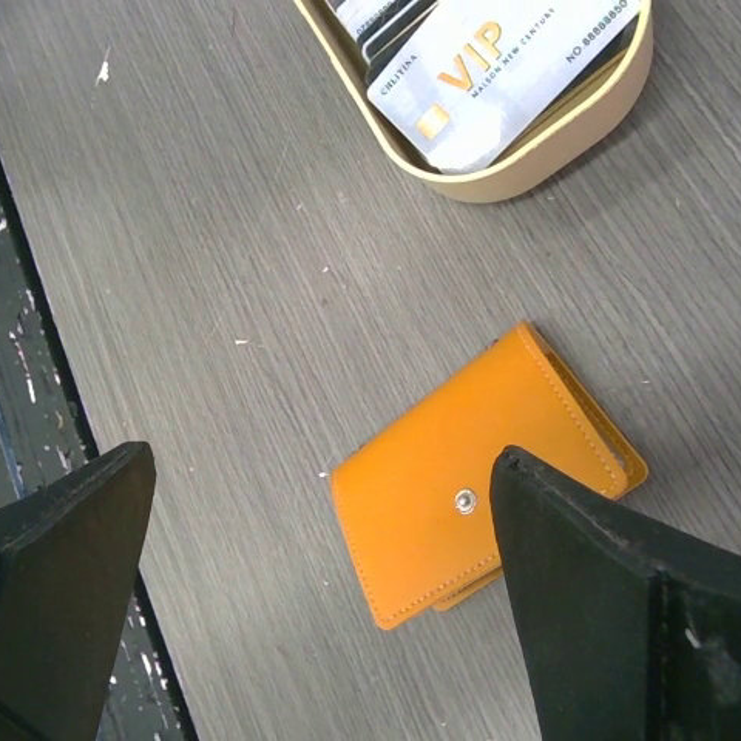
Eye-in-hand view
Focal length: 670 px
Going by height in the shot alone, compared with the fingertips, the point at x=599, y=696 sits lower.
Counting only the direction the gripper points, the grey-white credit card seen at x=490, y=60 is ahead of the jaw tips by 15.6 cm.
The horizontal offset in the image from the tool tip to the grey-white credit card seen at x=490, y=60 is 6.1 cm right.
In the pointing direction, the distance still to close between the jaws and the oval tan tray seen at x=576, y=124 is 12.3 cm.
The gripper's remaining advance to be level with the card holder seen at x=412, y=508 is 4.3 cm.
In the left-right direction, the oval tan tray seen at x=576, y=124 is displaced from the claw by 8.5 cm right.
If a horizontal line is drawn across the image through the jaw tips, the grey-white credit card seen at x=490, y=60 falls above it.
